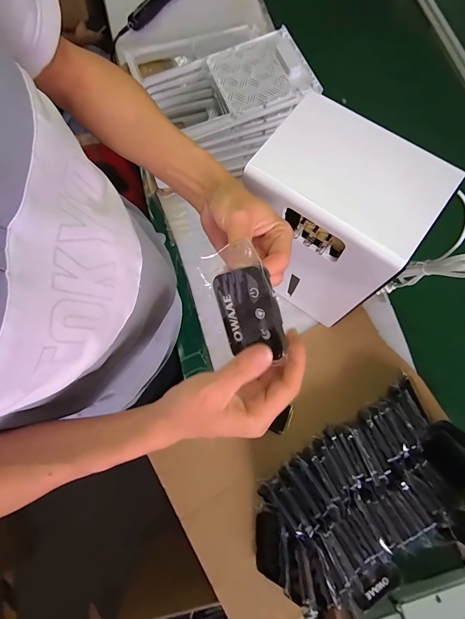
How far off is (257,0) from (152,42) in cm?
33.3

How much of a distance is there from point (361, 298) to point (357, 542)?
38.7cm

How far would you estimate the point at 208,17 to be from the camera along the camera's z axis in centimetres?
86.9

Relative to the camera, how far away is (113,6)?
994 mm

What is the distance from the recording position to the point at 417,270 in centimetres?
46.9

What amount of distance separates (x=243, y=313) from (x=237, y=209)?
9.8 cm

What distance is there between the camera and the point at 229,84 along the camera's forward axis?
657mm

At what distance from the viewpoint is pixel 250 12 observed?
34.32 inches

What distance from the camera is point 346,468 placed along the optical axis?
1.778 feet

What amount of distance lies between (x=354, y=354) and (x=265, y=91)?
561mm

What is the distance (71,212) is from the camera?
0.809 ft

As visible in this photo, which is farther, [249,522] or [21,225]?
[249,522]

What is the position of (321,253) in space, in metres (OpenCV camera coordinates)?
(0.111, -0.071, 0.395)

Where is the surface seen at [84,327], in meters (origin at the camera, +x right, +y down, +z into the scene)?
(-0.115, 0.013, 0.258)

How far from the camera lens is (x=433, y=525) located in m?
0.518

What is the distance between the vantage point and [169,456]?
0.604m

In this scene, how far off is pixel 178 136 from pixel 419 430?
1.877ft

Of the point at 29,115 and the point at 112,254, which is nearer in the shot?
the point at 29,115

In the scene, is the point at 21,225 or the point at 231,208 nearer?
the point at 21,225

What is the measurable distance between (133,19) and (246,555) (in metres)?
1.258

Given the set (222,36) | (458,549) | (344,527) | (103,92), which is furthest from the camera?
(222,36)

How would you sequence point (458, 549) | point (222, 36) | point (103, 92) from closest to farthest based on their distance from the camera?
point (103, 92) → point (458, 549) → point (222, 36)

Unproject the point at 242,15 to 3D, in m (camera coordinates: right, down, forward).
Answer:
(0.028, -0.803, 0.849)
